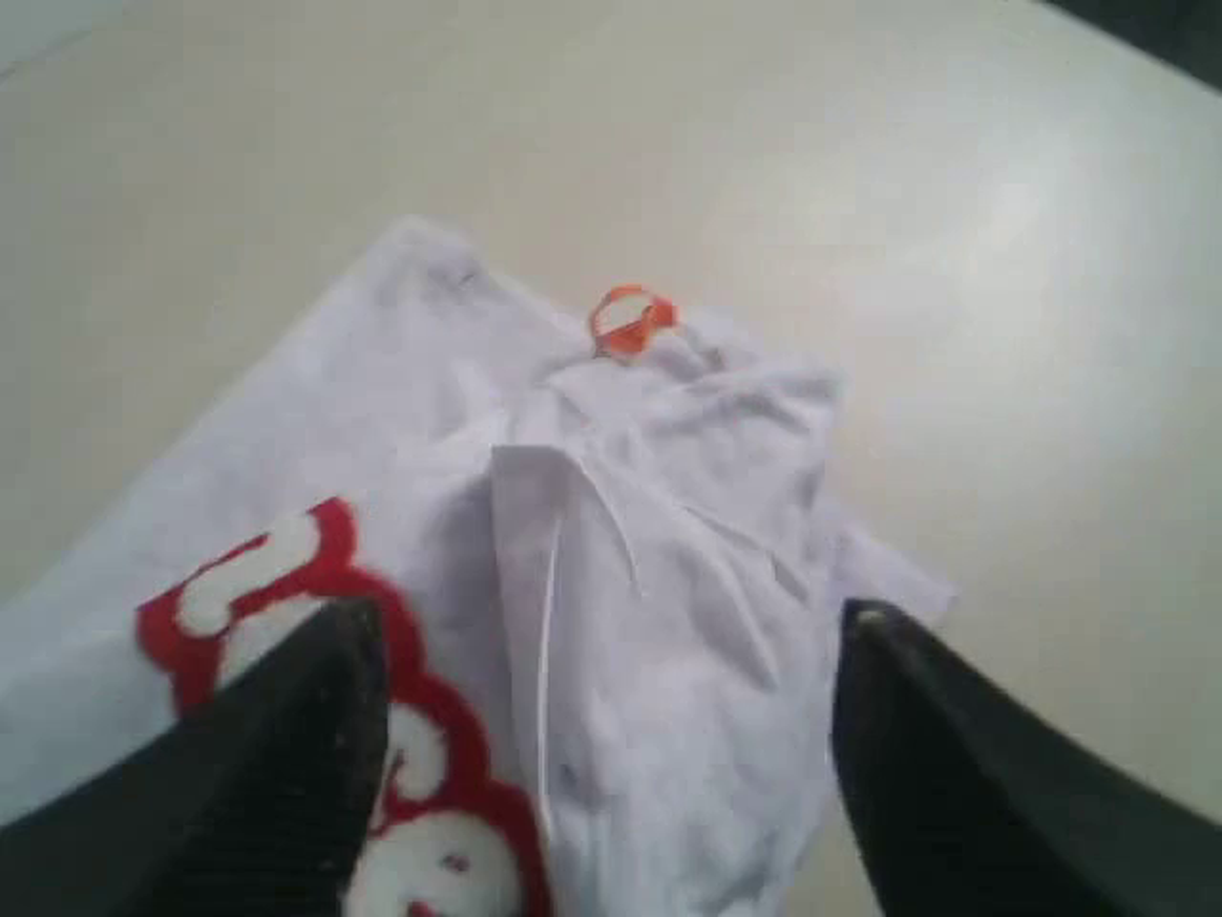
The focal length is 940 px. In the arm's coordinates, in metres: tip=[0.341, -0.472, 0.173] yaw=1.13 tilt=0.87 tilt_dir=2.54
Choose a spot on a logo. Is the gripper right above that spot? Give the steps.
Logo: pixel (230, 595)
Where the gripper would land: (499, 814)
Offset right in the image ≈ -0.085 m
Offset up in the image ≈ 0.061 m
Image right, in the arm's axes = (cos(yaw), sin(yaw)) = (cos(1.13), sin(1.13)) = (0.427, 0.904)
Image up, in the arm's axes = (-sin(yaw), cos(yaw)) = (-0.904, 0.427)
Move = offset right × image right + offset up × image up = -0.085 × (0.427, 0.904) + 0.061 × (-0.904, 0.427) = (-0.091, -0.051) m
New position = tip + move = (0.341, -0.472) + (-0.091, -0.051) = (0.250, -0.523) m
Length of the move = √((-0.091)² + (-0.051)²) = 0.104 m
Lined up (within 0.02 m)? 0.104 ≥ 0.02, so no
